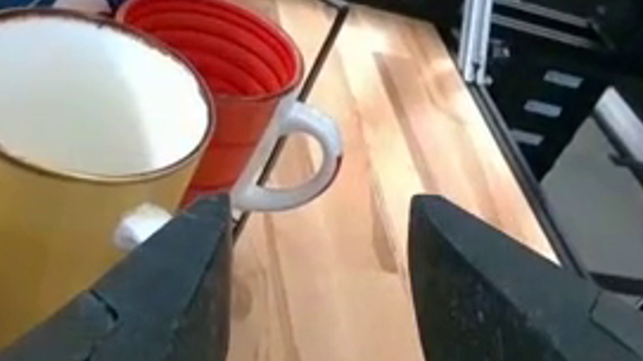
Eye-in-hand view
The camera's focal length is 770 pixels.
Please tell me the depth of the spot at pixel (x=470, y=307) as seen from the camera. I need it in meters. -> ~0.086 metres
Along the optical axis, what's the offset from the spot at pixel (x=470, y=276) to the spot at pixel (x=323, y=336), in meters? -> ~0.356 metres
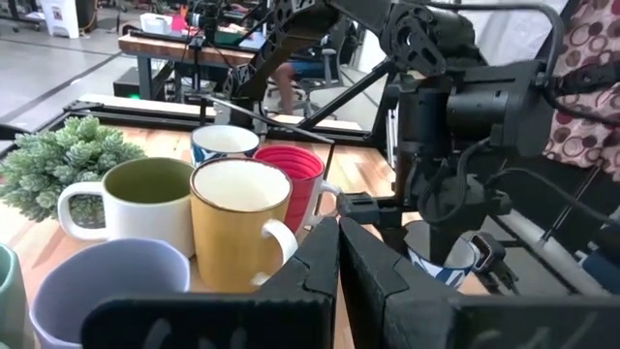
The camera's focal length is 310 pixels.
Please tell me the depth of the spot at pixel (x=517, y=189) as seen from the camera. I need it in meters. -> ~2.245 metres
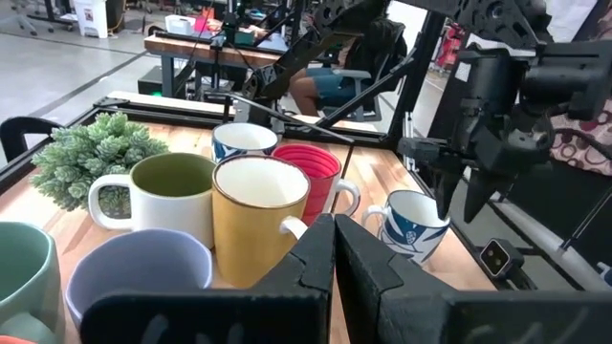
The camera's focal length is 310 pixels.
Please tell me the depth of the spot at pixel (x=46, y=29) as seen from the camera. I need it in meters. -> ~4.821 metres
